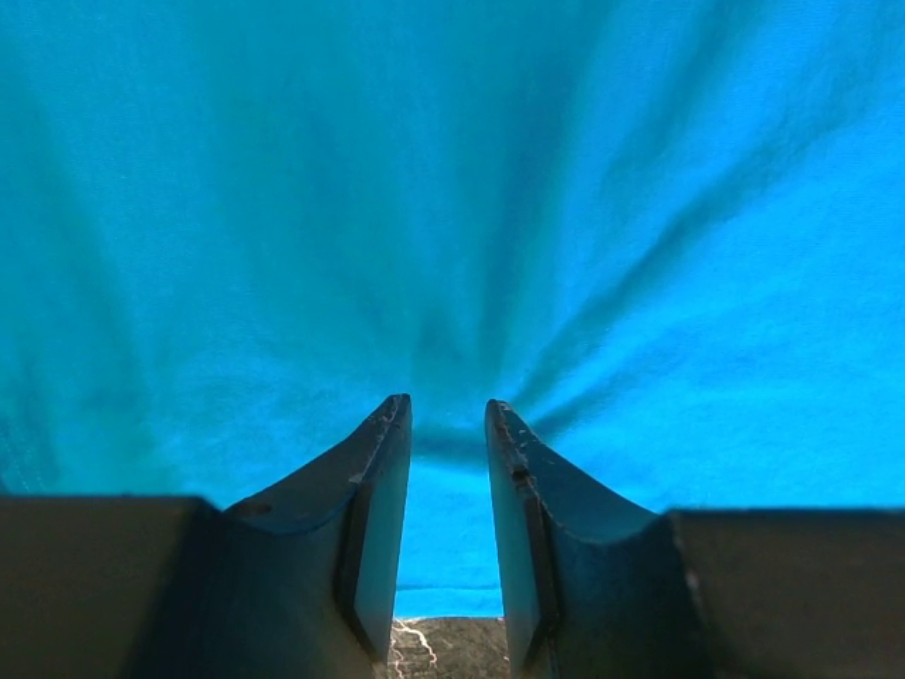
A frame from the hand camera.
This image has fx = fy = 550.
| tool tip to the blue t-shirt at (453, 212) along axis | 26 mm |
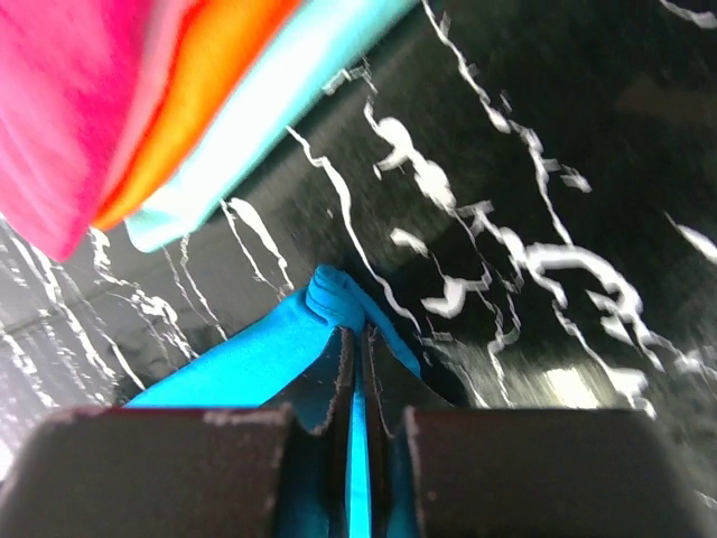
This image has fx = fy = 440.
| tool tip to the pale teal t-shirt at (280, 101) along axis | 28 mm |
